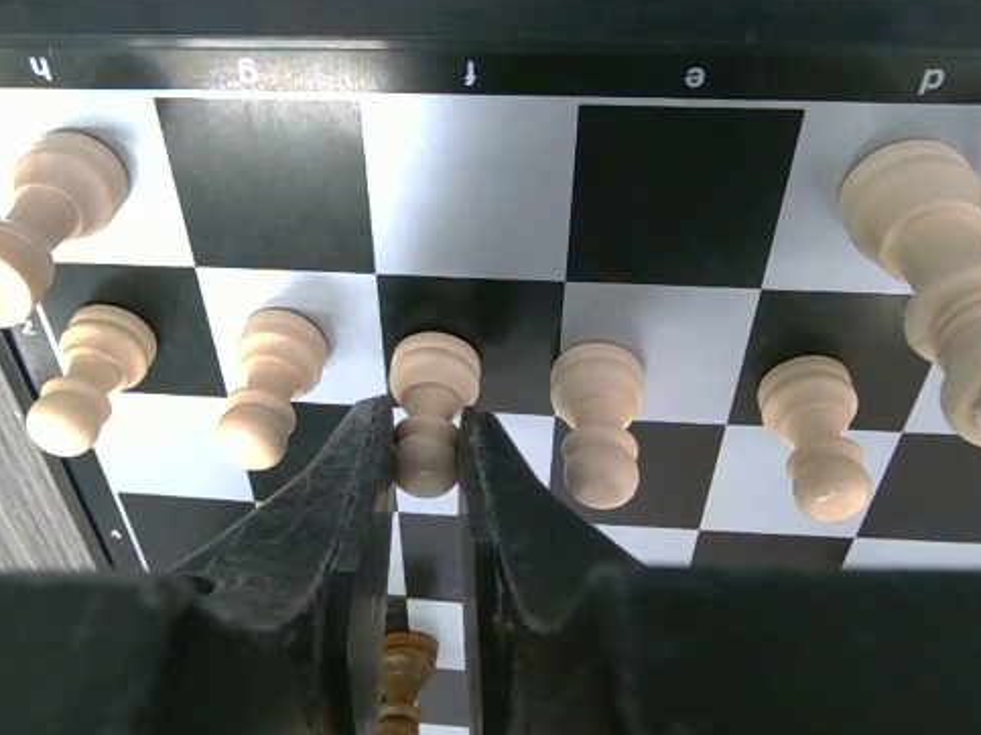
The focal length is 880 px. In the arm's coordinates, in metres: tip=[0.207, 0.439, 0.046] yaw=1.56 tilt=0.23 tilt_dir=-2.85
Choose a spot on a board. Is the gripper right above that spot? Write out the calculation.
Board: pixel (535, 183)
Spot straight below the gripper: (423, 418)
Offset right in the image ~ 0.017 m
Offset up in the image ~ 0.039 m
Image right, in the arm's axes = (cos(yaw), sin(yaw)) = (cos(1.56), sin(1.56)) = (0.011, 1.000)
Image up, in the arm's axes = (-sin(yaw), cos(yaw)) = (-1.000, 0.011)
Move = offset right * image right + offset up * image up = 0.017 * (0.011, 1.000) + 0.039 * (-1.000, 0.011) = (-0.039, 0.017) m
New position = tip + move = (0.207, 0.439) + (-0.039, 0.017) = (0.168, 0.456) m
Length of the move = sqrt((-0.039)**2 + 0.017**2) = 0.043 m
Lined up (within 0.02 m)? 0.043 >= 0.02, so no
